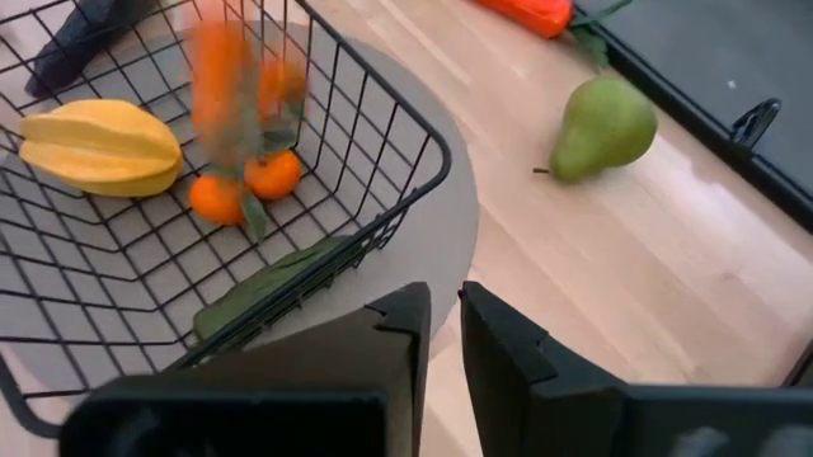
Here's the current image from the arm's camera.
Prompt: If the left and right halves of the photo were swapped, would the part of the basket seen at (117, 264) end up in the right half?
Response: yes

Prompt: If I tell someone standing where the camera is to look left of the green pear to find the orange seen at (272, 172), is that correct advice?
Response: yes

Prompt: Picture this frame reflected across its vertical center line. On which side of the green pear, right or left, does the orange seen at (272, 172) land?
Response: right

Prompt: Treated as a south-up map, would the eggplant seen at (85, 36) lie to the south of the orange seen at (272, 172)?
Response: yes

